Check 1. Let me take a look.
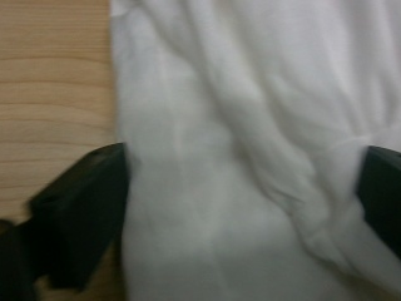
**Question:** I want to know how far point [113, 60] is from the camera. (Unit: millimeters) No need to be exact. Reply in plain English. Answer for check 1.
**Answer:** Its depth is about 119 mm.

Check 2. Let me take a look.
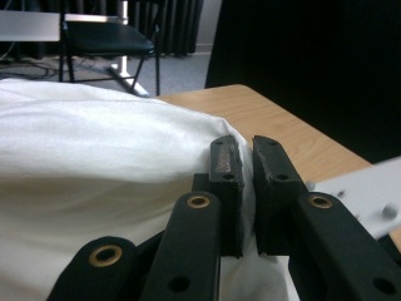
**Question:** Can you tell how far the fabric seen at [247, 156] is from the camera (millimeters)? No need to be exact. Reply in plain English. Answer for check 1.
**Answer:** 104 mm or so.

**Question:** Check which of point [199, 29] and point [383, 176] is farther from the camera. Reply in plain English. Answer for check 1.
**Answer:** Point [199, 29] is farther.

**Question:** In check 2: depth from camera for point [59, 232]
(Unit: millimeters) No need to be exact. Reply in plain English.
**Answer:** 112 mm.

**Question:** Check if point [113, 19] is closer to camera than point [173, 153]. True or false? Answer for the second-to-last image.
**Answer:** False.

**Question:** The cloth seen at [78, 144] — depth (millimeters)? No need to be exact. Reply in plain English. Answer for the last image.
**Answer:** Close to 122 mm.

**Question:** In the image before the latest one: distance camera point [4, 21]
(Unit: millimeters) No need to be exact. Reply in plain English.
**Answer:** Somewhere near 134 mm.

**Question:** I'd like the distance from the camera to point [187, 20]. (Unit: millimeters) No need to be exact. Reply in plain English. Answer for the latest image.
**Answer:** I'd say 2337 mm.

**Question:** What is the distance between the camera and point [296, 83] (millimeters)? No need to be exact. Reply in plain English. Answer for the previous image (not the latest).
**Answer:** 114 mm from the camera.

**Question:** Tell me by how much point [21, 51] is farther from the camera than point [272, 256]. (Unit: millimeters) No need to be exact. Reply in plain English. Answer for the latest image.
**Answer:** Approximately 1816 mm.

